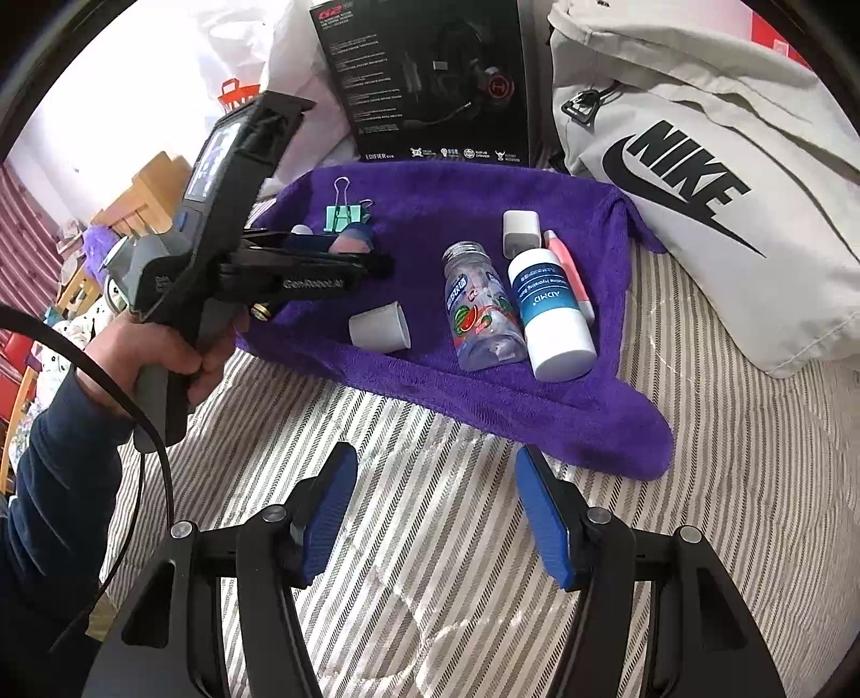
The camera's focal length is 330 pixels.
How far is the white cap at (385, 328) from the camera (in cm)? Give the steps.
True span ≈ 3.4 cm
Edge pixels: (351, 339), (406, 323)
Span in pixels = √((406 − 351)² + (339 − 323)²) = 57 px
Distance from the camera = focal length × true span ÷ span in pixels = 330 × 3.4 ÷ 57 = 19.7 cm
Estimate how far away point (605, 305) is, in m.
0.17
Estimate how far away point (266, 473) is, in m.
0.19
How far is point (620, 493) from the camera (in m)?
0.14
